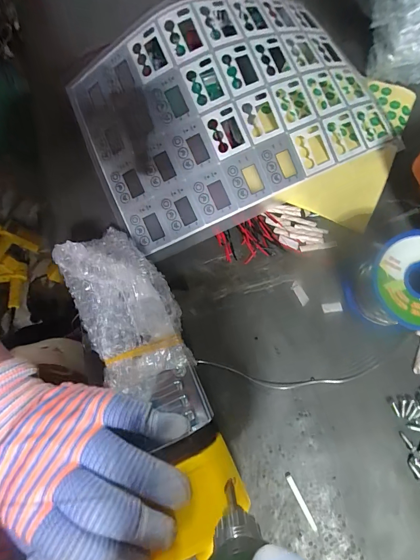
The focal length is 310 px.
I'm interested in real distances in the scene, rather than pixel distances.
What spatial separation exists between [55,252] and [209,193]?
12.9 cm

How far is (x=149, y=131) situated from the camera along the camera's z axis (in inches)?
10.89

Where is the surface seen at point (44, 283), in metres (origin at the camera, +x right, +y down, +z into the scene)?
(-0.583, 0.013, 1.148)

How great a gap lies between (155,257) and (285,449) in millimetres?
190

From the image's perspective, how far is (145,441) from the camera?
0.651 ft

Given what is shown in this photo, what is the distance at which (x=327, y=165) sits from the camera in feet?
0.878

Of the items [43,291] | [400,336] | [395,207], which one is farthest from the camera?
[43,291]

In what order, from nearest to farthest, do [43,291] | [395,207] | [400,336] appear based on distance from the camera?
[400,336], [395,207], [43,291]

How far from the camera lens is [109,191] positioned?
0.954ft

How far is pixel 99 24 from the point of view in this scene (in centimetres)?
44.7

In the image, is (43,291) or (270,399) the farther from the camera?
(43,291)

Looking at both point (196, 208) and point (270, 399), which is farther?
point (196, 208)

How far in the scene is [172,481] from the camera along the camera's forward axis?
18.5 cm

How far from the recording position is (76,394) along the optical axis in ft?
0.701

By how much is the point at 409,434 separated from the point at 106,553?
0.713 feet

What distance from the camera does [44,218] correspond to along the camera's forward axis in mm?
1252

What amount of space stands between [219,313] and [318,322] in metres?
0.083

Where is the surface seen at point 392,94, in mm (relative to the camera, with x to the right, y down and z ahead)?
(178, -181, 289)

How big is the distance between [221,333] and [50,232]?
1200 mm

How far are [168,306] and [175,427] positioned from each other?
83 mm

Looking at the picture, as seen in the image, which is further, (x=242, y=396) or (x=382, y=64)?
(x=382, y=64)

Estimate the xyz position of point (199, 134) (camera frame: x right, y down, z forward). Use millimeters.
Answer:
(-8, -123, 264)

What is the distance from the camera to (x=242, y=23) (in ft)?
0.885
